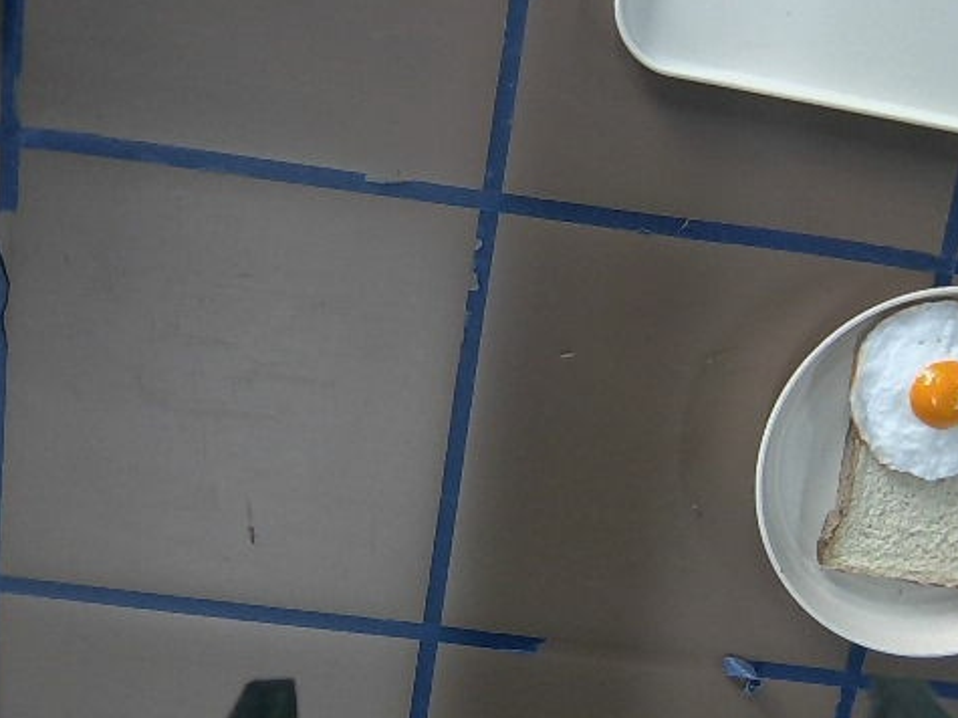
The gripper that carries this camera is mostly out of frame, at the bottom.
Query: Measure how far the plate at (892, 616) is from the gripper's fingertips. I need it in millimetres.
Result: About 411 mm.
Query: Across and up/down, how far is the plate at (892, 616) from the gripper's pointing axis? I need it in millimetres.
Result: 201 mm to the right, then 116 mm down.
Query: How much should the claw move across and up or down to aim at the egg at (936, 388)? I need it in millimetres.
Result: 204 mm to the right, then 14 mm up.
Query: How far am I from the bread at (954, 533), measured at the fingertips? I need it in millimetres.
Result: About 407 mm.
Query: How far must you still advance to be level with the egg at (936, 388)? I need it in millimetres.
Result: About 307 mm.
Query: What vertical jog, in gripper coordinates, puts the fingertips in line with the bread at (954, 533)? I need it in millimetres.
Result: 67 mm down.
